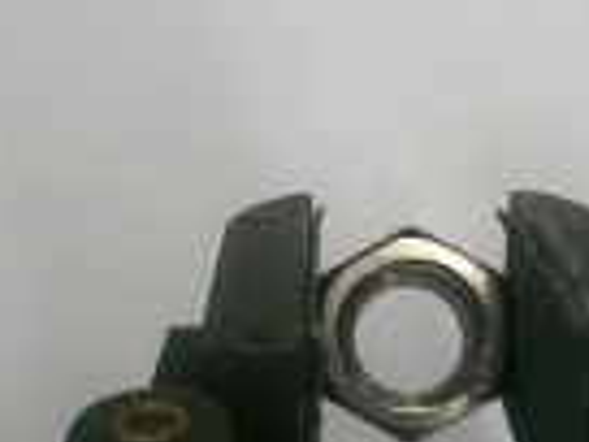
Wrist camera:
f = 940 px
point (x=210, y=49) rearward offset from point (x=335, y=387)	0.079 m
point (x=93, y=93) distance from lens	0.173 m
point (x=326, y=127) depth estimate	0.161 m
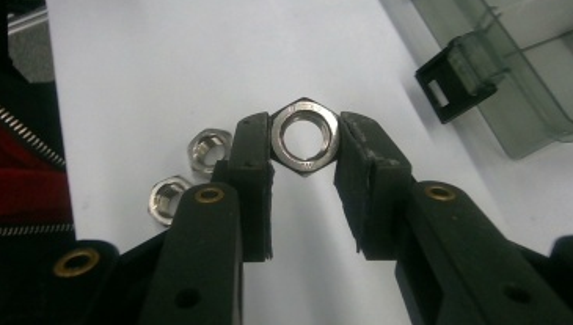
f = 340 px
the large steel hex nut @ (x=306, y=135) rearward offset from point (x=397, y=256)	0.080 m
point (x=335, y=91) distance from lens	0.164 m
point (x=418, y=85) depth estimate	0.161 m
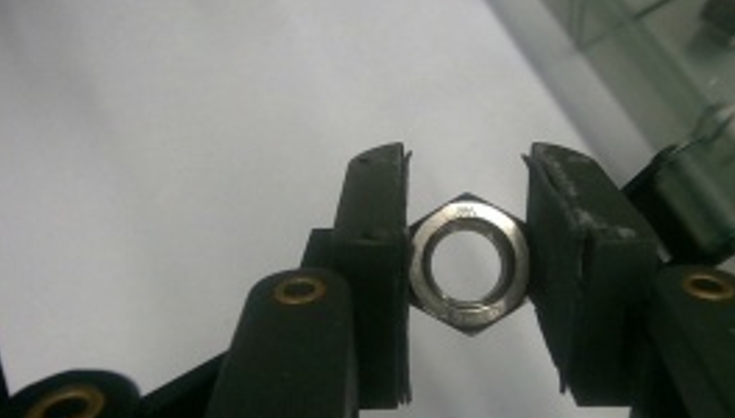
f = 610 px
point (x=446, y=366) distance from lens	0.154 m
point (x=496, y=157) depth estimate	0.166 m
